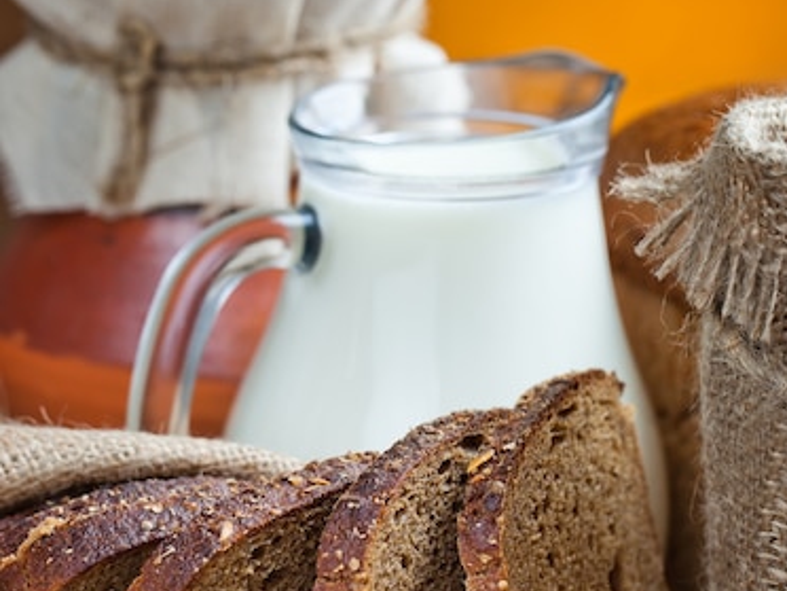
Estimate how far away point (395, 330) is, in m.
0.833
